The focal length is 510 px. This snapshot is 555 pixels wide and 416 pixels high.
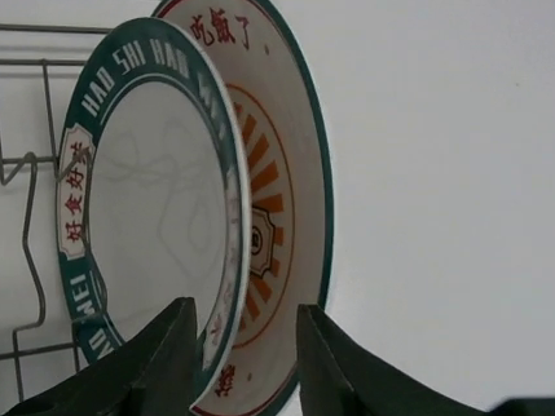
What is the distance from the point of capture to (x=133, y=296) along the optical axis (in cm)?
25.8

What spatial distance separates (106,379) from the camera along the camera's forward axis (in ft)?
0.281

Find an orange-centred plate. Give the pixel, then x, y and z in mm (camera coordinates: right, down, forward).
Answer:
(283, 224), at (2, 6, 178)

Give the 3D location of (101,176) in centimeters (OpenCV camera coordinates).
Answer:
(-9.6, -1.7, 27.5)

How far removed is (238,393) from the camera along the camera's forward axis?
0.203 m

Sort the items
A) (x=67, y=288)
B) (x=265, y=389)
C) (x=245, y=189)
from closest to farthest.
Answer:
(x=245, y=189), (x=265, y=389), (x=67, y=288)

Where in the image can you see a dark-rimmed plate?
[153,203]

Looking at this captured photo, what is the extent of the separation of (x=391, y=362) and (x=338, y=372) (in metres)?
0.306

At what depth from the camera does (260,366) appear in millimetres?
192

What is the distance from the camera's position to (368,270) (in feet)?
1.266

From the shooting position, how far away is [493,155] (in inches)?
18.21

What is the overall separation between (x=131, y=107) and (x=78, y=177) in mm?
70

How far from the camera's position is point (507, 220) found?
451mm

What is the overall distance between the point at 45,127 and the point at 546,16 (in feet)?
1.612

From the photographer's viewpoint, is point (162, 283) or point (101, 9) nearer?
point (162, 283)

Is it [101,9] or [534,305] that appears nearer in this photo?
[101,9]

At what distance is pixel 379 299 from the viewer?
0.384 m

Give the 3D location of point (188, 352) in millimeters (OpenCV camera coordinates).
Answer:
(-24, 39, 133)

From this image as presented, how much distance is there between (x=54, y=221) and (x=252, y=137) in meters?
0.175
